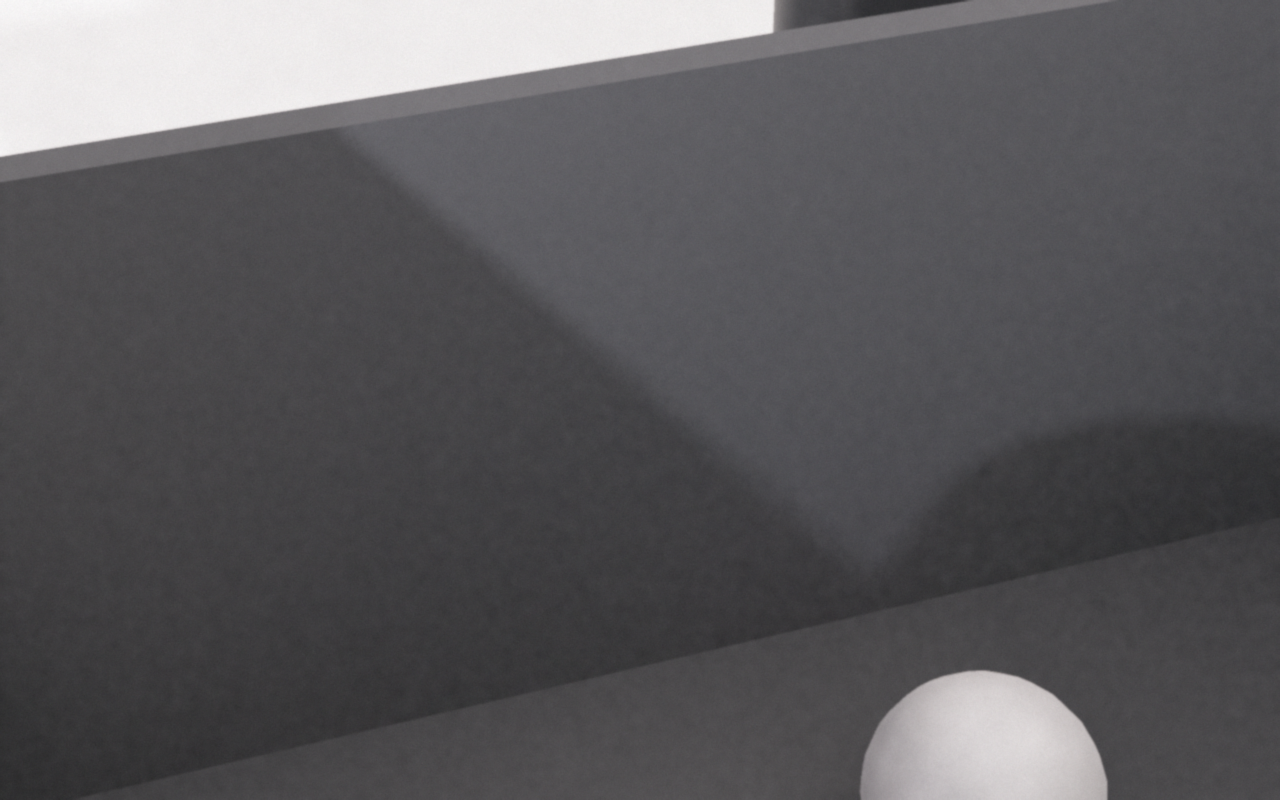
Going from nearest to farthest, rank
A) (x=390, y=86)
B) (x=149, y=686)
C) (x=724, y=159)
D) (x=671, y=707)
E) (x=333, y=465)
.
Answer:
(x=724, y=159)
(x=333, y=465)
(x=149, y=686)
(x=671, y=707)
(x=390, y=86)

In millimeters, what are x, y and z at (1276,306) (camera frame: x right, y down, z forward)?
(194, -28, 519)

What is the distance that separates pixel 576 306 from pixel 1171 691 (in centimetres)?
23.7

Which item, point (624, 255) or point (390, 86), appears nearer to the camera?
point (624, 255)

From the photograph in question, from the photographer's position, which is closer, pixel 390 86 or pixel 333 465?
pixel 333 465

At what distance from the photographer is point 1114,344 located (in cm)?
50.9

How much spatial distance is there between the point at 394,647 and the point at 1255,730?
26.5cm

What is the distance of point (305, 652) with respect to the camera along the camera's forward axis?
1.634 ft

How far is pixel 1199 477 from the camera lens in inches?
22.21

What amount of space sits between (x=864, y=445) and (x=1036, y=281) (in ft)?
0.230

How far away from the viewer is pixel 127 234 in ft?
1.280

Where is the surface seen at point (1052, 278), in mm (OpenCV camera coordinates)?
(117, -34, 484)

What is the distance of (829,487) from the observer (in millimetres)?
515

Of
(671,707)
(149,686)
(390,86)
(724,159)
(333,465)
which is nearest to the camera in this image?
(724,159)

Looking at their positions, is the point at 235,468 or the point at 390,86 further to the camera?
the point at 390,86

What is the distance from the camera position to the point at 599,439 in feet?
1.559

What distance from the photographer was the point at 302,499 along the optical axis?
0.458 meters

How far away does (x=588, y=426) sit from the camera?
471 mm

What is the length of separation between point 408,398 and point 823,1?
0.171 metres

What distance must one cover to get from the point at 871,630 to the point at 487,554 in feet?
0.456

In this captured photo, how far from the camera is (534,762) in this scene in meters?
0.520

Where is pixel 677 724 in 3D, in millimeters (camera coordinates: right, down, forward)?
(12, 101, 530)

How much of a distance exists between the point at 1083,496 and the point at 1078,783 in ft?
0.433
